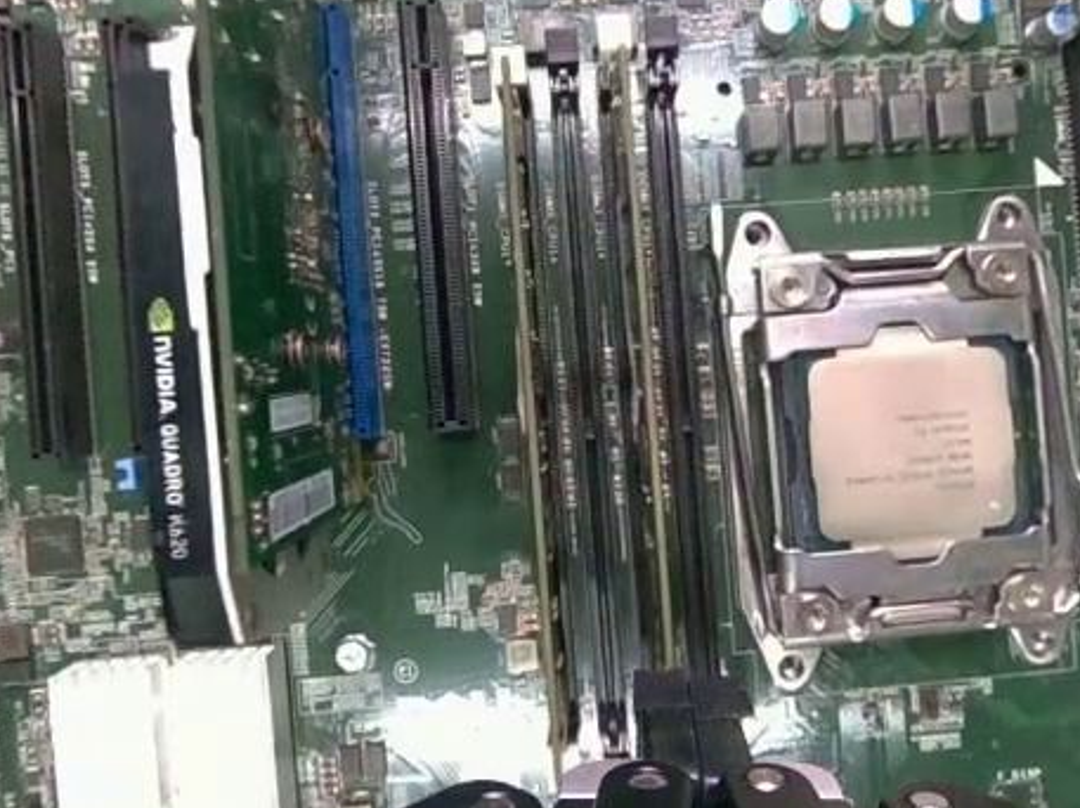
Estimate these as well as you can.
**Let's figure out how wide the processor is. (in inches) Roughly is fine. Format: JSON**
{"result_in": 2}

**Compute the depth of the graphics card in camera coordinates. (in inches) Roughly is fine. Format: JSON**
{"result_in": 5}

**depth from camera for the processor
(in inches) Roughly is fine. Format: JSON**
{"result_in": 8}

